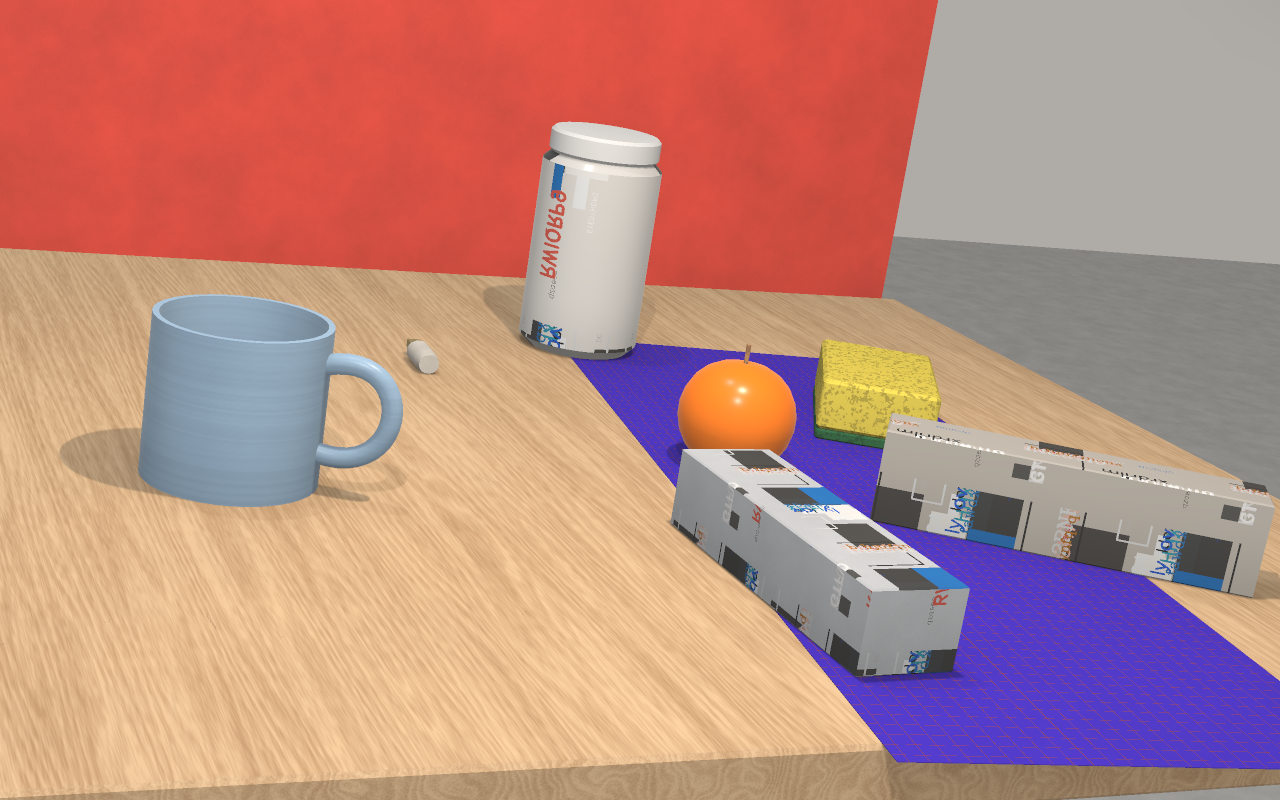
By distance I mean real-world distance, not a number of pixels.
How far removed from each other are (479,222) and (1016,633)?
670 millimetres

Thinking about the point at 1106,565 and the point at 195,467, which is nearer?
the point at 195,467

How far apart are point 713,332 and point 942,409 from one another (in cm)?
18.4

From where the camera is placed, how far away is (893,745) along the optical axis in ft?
2.442

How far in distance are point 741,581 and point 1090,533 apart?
204mm

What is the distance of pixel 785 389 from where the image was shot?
103.5 cm

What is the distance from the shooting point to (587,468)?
1.016 m

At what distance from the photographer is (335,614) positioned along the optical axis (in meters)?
0.784

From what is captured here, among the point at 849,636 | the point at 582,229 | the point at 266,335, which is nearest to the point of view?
the point at 849,636

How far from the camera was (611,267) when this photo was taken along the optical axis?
1.209 meters

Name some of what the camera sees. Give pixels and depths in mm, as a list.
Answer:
- box [820, 562]: 827 mm
- sponge [869, 392]: 1125 mm

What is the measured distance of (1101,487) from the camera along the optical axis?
977 millimetres

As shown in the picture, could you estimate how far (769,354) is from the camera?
4.310 feet

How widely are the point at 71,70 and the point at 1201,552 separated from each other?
782 mm

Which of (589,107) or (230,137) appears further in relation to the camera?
(589,107)

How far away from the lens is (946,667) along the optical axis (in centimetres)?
82.1

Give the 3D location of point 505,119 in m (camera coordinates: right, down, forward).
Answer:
(-0.097, -0.203, 1.422)

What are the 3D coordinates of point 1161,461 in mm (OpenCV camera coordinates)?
(319, 38, 1204)
